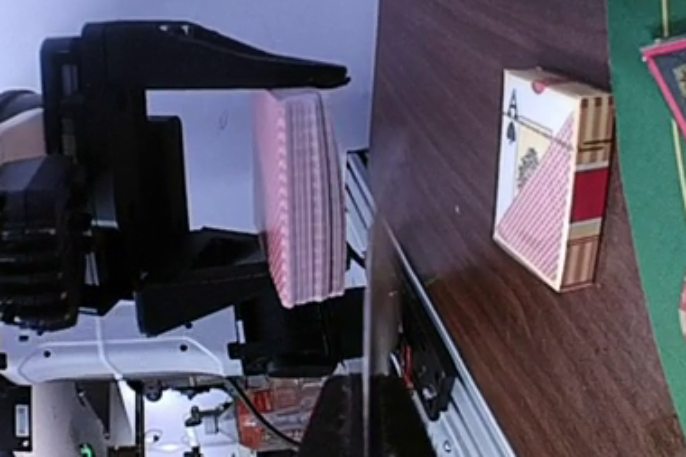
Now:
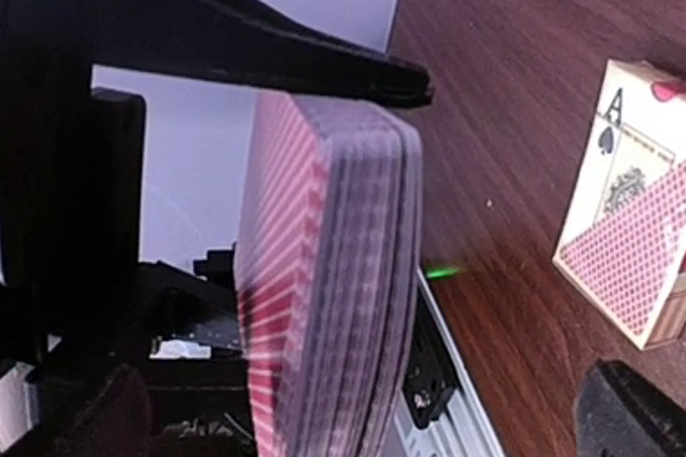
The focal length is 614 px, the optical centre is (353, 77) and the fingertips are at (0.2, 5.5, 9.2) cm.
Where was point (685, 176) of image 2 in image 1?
[560, 146]
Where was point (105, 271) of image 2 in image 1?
[170, 239]
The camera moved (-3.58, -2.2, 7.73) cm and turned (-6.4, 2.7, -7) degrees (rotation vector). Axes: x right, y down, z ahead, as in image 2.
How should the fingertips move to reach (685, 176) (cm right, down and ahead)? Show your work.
Match in image 1: (560, 146)
Lens distortion: too large to triangulate
Estimated depth ≈ 18.1 cm
Right of the camera ≈ 11.0 cm
Down from the camera ≈ 3.3 cm
Offset = (right, down, depth) − fingertips = (11.0, 3.3, 18.1) − (0.2, 5.5, 9.2) = (10.8, -2.2, 8.9) cm
Between the fingers? no
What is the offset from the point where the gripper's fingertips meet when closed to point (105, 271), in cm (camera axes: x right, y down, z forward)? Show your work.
Match in image 1: (170, 239)
Lens distortion: large, but it mostly cancels out here
Without the rotation = (170, 239) rotated by (6.4, -2.7, 7) degrees = (128, 145)
Shift in y = 145 − 271 = -126 px
Pixels from centre = 145 − 77 = 68 px
Depth = (focal length × move down − pixels from centre × move ahead) / shift = (614 × (-2.2) − 68 × 7.73) / (-126) = (-1350.8 − 525.64) / (-126) = -1876.44 / (-126) = 14.9 cm
Right of the camera ≈ -6.6 cm
Down from the camera ≈ 5.2 cm
Offset = (right, down, depth) − fingertips = (-6.6, 5.2, 14.9) − (0.2, 5.5, 9.2) = (-6.8, -0.3, 5.7) cm
Between the fingers? no
